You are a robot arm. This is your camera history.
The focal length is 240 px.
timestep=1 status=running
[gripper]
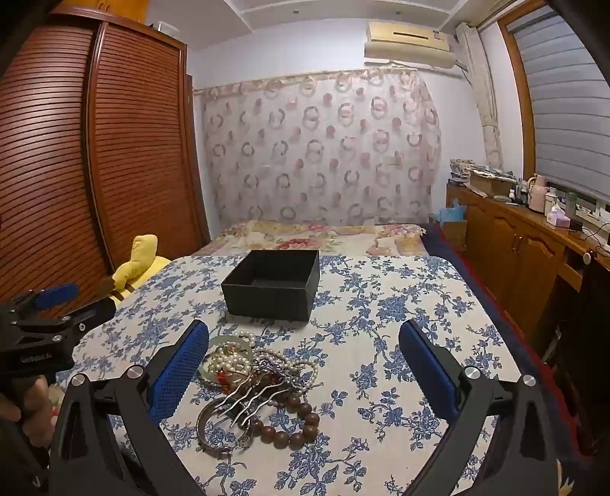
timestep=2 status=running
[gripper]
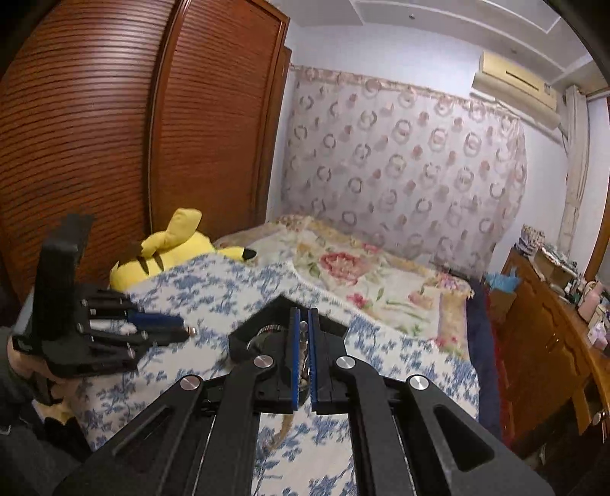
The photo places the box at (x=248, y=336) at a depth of 0.33 m.
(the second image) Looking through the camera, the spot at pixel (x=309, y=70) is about 1.78 m away.
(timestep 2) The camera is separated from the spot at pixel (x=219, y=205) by 1.19 m.
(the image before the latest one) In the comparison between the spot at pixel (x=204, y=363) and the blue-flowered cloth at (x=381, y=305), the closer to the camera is the spot at pixel (x=204, y=363).
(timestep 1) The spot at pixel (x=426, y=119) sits 1.69 m from the camera.
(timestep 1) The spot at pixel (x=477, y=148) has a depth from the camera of 1.67 m.
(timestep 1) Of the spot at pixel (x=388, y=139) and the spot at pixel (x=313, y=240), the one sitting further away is the spot at pixel (x=388, y=139).
